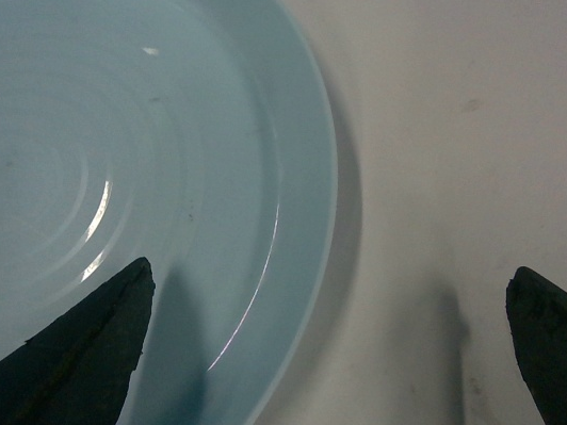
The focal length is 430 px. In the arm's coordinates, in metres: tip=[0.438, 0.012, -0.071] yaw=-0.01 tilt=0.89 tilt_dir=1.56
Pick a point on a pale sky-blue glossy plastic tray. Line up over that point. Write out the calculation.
Pale sky-blue glossy plastic tray: pixel (103, 158)
Going straight down, the gripper lands at: (326, 277)
Offset right in the image ≈ -0.062 m
Offset up in the image ≈ 0.032 m
Image right, in the arm's axes = (cos(yaw), sin(yaw)) = (cos(-0.01), sin(-0.01)) = (1.000, -0.010)
Image up, in the arm's axes = (-sin(yaw), cos(yaw)) = (0.010, 1.000)
Move = offset right · image right + offset up · image up = -0.062 · (1.000, -0.010) + 0.032 · (0.010, 1.000) = (-0.062, 0.033) m
New position = tip + move = (0.438, 0.012) + (-0.062, 0.033) = (0.376, 0.045) m
Length of the move = √((-0.062)² + 0.033²) = 0.070 m
Lined up to begin with (within 0.02 m)? 0.070 ≥ 0.02, so no
